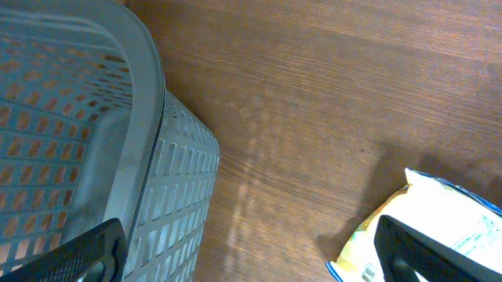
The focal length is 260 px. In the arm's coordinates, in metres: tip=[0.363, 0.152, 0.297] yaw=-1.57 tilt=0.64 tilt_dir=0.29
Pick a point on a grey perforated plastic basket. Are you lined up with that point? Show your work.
Grey perforated plastic basket: pixel (91, 110)
Spot straight below the gripper: (292, 194)
Gap right in the image ~ -0.322 m
Gap up in the image ~ 0.129 m
Image right, in the arm's axes = (cos(yaw), sin(yaw)) = (cos(-1.57), sin(-1.57)) = (0.001, -1.000)
Image up, in the arm's axes = (-sin(yaw), cos(yaw)) = (1.000, 0.001)
Move = gap right * image right + gap up * image up = -0.322 * (0.001, -1.000) + 0.129 * (1.000, 0.001) = (0.129, 0.322) m
Goal = tip + move = (0.363, 0.152) + (0.129, 0.322) = (0.492, 0.474) m
Distance to move = sqrt(0.129**2 + 0.322**2) = 0.347 m
Lined up (within 0.02 m)? 0.347 >= 0.02, so no
